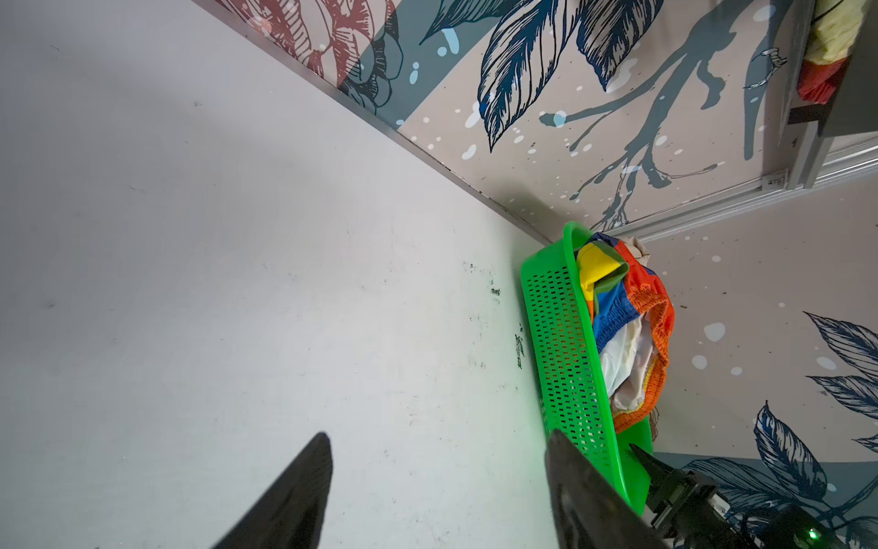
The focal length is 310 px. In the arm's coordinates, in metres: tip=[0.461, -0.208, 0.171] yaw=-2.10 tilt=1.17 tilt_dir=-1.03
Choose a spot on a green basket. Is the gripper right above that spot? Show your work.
Green basket: at (577, 412)
Spot straight below the gripper: (240, 444)
Offset right in the picture ≈ 0.382 m
Offset up in the picture ≈ 0.028 m
Picture right, in the arm's axes = (cos(yaw), sin(yaw)) = (cos(-2.10), sin(-2.10)) = (-0.505, -0.863)
Picture up, in the arm's axes = (-sin(yaw), cos(yaw)) = (0.863, -0.505)
Move = offset right × picture right + offset up × picture up = 0.382 × (-0.505, -0.863) + 0.028 × (0.863, -0.505) = (-0.169, -0.344) m
New position = tip + move = (0.461, -0.208) + (-0.169, -0.344) = (0.292, -0.552) m
Length of the move = √((-0.169)² + (-0.344)²) = 0.383 m
Lined up (within 0.02 m)? 0.383 ≥ 0.02, so no
